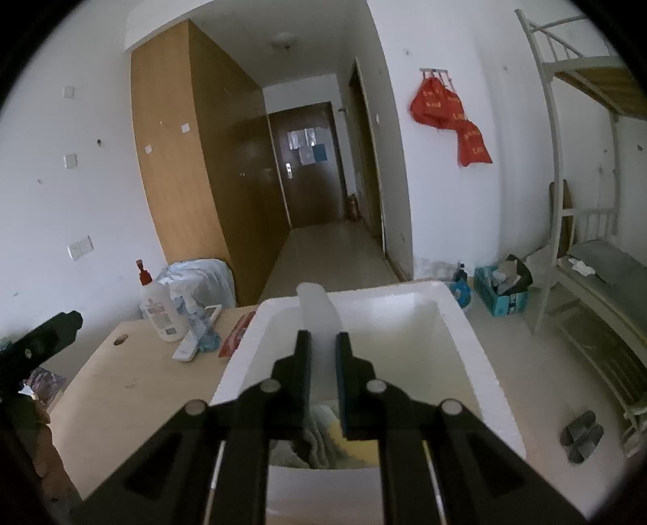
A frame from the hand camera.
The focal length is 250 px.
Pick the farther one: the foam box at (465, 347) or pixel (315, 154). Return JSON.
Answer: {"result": "pixel (315, 154)"}
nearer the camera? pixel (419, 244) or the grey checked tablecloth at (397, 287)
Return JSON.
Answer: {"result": null}
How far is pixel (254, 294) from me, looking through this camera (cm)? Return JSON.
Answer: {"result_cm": 207.6}
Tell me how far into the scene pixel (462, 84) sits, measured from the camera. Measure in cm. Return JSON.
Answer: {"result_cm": 104.2}
